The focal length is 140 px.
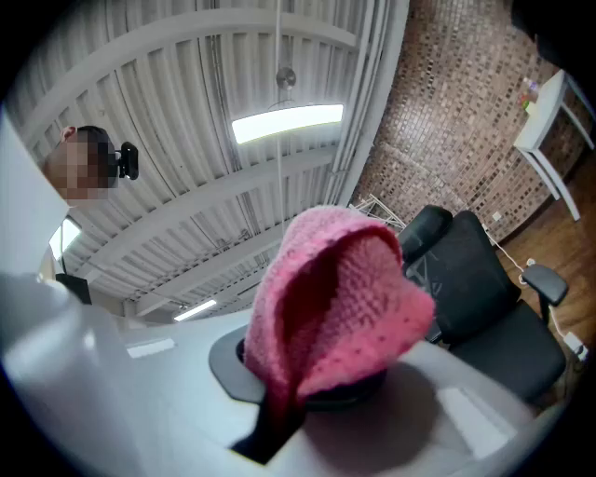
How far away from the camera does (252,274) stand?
4.427m

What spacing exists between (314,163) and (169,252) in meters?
2.769

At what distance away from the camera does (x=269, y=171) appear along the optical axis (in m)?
1.713

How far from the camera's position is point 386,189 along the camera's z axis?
2.076 meters

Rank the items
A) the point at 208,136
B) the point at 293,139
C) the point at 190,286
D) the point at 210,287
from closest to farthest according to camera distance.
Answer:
the point at 208,136
the point at 293,139
the point at 190,286
the point at 210,287

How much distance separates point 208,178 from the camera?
4.994 ft

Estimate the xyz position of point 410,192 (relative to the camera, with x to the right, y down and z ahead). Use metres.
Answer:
(1.677, -0.626, 1.733)

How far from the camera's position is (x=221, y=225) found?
222.8 cm

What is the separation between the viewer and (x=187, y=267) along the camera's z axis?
2.386 meters

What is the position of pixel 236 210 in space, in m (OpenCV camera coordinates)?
(-1.021, -0.397, 2.186)

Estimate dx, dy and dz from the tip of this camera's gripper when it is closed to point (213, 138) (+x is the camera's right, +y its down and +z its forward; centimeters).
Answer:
(-91.2, -109.8, 111.4)

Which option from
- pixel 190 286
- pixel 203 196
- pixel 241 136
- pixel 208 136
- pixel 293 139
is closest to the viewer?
pixel 241 136

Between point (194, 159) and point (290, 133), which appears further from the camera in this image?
point (290, 133)

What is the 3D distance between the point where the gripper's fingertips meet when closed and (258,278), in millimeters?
4712

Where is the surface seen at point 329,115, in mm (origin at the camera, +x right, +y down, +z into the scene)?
(314, -1206, 1155)

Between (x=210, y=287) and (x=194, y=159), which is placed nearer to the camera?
(x=194, y=159)

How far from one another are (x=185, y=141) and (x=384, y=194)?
2.861m

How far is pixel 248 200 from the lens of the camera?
219.1 cm

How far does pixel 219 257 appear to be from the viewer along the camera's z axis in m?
2.637

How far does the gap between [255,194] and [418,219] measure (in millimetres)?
2133

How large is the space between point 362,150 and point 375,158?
287mm

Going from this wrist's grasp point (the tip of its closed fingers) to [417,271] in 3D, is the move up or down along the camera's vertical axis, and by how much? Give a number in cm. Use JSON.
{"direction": "down", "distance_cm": 49.5}

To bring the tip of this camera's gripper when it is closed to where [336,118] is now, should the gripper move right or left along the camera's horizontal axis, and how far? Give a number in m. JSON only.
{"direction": "right", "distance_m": 0.421}

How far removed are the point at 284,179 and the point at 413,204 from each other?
210.7cm

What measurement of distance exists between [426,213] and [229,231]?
105.76 inches

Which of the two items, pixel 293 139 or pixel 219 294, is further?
pixel 219 294

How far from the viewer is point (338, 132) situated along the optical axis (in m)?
2.104
